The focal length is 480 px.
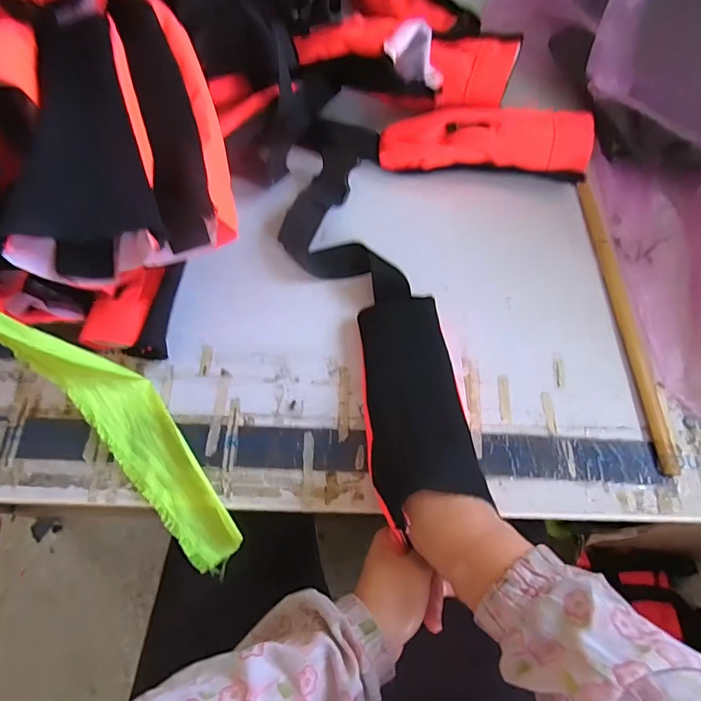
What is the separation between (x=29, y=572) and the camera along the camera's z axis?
1.061m

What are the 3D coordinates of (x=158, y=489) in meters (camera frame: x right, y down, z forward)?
(-0.168, 0.121, 0.424)

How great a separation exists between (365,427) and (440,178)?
30.2cm

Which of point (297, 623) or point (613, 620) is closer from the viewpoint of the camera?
point (613, 620)

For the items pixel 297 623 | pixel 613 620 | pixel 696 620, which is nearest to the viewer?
pixel 613 620

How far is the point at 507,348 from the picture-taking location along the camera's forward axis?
1.569 feet

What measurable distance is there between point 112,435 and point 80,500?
6.1cm

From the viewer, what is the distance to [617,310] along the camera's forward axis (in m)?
0.491

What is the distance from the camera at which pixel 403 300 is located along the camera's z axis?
47.5 centimetres

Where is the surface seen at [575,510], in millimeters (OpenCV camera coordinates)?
(197, 139, 423)

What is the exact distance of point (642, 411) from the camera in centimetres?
45.8

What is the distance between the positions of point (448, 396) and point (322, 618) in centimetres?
21.0

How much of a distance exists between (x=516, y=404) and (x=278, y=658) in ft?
0.953

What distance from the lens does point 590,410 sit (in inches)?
17.99

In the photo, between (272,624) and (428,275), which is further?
(428,275)

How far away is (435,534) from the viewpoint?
342 mm

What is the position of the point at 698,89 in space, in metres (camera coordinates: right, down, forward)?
(0.367, -0.276, 0.511)

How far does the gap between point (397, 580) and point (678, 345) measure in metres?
0.363

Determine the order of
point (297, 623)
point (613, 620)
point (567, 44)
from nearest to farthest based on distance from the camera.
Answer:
1. point (613, 620)
2. point (297, 623)
3. point (567, 44)

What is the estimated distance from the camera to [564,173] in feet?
1.750

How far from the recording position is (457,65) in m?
0.551

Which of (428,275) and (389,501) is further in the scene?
(428,275)

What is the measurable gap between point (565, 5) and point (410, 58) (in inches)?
8.51
